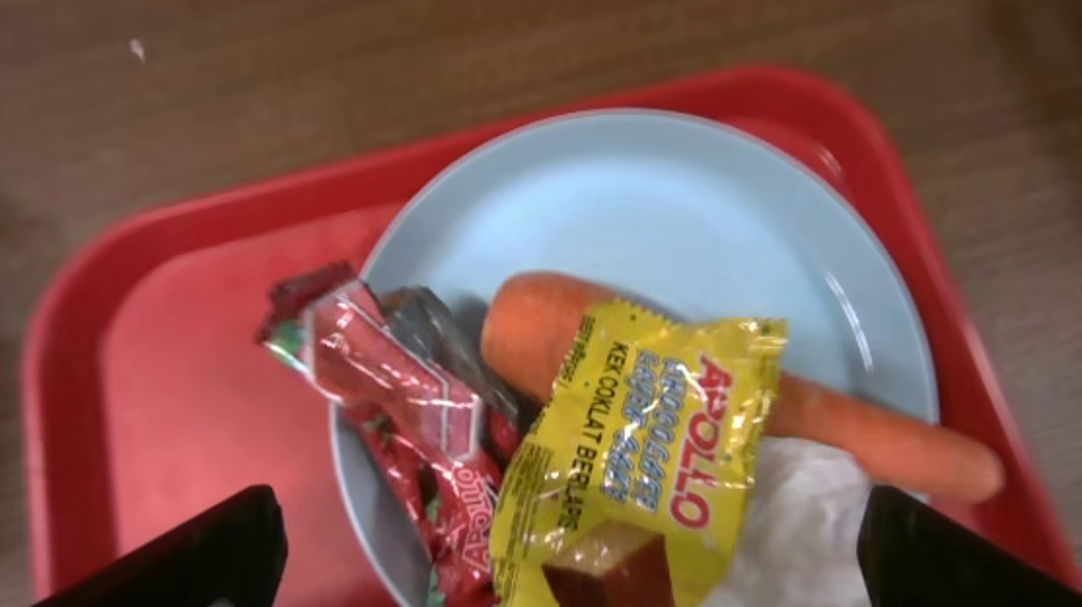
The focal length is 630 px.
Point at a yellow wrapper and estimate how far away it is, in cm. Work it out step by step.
Location: (629, 471)
Opposite edges: (521, 448), (746, 504)
Span in the image = √((746 − 521)² + (504 − 448)²) = 232 px
Actual span ≈ 5.2 cm
Distance = focal length × actual span / span in the image = 630 × 5.2 / 232 = 14.1 cm
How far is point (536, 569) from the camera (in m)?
0.14
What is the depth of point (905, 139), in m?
0.24
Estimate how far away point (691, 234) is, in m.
0.23
